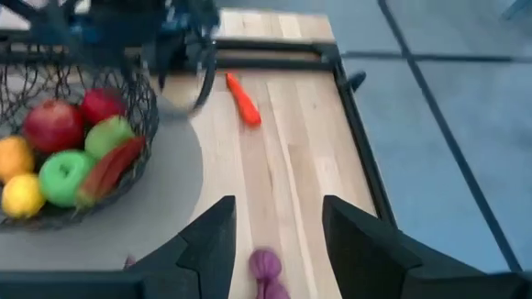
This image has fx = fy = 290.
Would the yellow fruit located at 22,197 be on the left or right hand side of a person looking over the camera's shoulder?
left
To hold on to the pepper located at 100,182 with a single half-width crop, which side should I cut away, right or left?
right
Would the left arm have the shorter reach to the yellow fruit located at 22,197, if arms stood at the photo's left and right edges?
yes
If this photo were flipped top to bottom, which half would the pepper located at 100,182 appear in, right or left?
left
